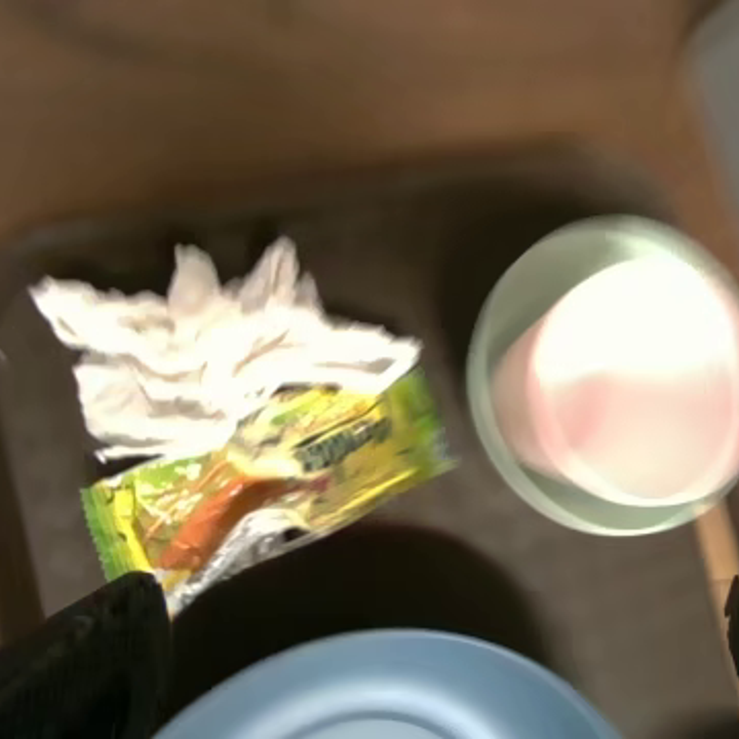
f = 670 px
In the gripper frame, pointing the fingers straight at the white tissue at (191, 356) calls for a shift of 8.8 cm left and 2.6 cm down.
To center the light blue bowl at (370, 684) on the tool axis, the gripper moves 2.8 cm left and 14.4 cm down.
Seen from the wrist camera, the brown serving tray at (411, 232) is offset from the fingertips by 1.5 cm left.
